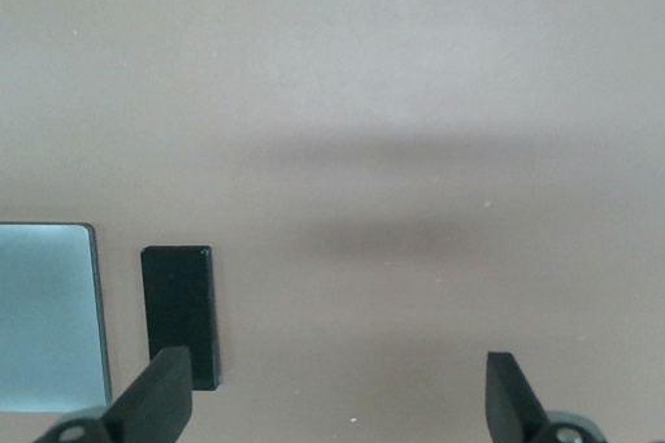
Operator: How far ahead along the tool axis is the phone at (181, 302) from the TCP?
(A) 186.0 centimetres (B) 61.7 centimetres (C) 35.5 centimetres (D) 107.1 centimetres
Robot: C
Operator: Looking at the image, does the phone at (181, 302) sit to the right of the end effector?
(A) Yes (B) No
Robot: B
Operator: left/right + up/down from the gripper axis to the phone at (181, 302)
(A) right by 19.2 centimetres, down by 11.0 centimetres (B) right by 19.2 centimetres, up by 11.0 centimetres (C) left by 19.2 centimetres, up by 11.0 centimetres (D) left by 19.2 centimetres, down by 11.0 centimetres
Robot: D
